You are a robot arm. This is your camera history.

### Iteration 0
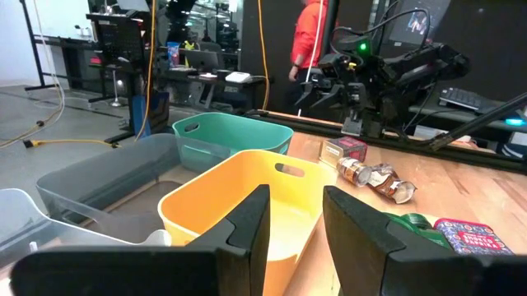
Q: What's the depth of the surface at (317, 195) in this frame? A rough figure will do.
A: Somewhere near 38 cm.
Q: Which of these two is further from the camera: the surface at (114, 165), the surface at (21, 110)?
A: Farther: the surface at (21, 110)
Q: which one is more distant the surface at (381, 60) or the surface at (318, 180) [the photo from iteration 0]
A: The surface at (381, 60) is deeper.
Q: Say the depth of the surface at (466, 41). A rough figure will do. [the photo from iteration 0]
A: I'd say 211 cm.

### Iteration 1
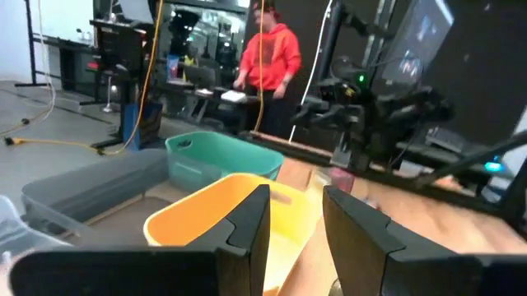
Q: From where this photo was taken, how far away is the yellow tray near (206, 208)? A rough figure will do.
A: Estimated at 36 cm.

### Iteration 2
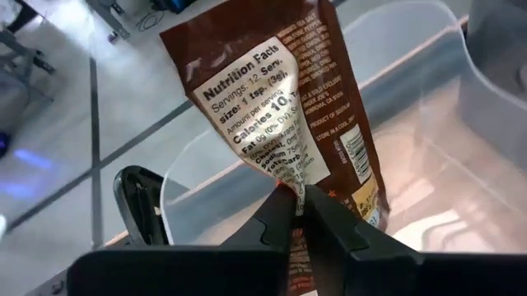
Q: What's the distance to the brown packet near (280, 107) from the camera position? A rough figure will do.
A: 10 cm from the camera.
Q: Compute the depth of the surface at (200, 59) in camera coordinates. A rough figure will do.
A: 9 cm, roughly.
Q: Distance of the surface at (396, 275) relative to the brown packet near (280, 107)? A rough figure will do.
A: 7 cm or so.
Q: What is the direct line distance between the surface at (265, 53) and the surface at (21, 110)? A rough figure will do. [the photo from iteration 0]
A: It's about 315 cm.
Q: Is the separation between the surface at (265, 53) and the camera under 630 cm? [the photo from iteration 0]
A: yes
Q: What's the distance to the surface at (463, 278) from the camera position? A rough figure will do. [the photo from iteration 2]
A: About 3 cm.
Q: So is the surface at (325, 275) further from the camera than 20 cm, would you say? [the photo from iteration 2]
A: no
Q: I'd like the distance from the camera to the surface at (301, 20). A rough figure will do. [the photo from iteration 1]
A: I'd estimate 247 cm.
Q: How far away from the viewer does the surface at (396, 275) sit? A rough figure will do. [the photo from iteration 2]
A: 4 cm from the camera.
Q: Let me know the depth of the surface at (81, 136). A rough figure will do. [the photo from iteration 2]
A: I'd estimate 183 cm.
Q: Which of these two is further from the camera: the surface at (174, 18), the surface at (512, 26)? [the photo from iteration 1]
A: I think the surface at (174, 18).
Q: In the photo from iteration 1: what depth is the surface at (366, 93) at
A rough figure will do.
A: It's roughly 65 cm from the lens.
